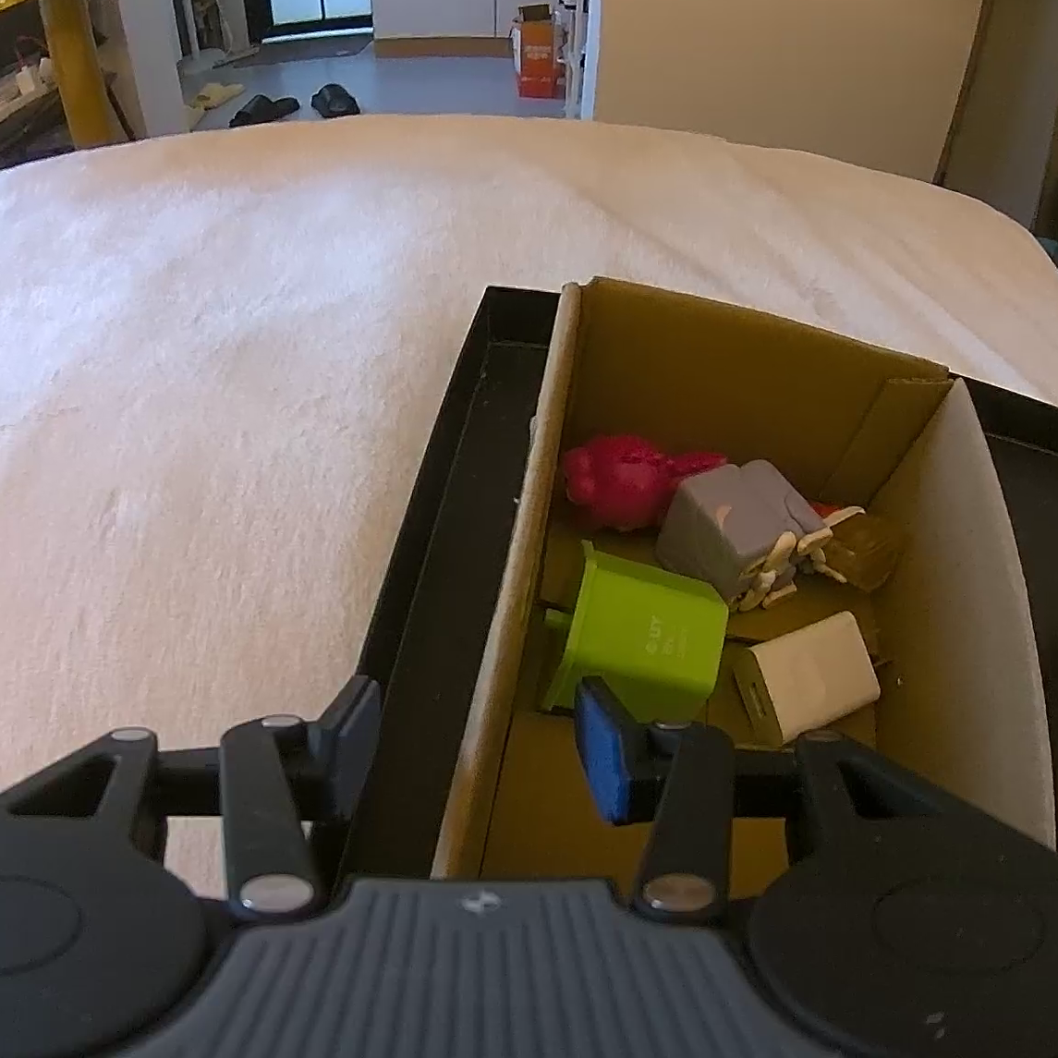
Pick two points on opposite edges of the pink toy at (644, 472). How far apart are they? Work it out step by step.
Real size: about 3.1 cm
Opposite edges: (644, 439), (644, 528)
Size in the image = 528 - 439 = 89 px
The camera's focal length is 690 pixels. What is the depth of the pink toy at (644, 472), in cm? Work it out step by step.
Depth = focal length * real size / size in the image = 690 * 3.1 / 89 = 24.0 cm
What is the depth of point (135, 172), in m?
0.538
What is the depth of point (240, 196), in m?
0.478
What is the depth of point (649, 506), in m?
0.233
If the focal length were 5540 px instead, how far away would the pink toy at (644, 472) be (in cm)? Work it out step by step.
Depth = focal length * real size / size in the image = 5540 * 3.1 / 89 = 193.0 cm
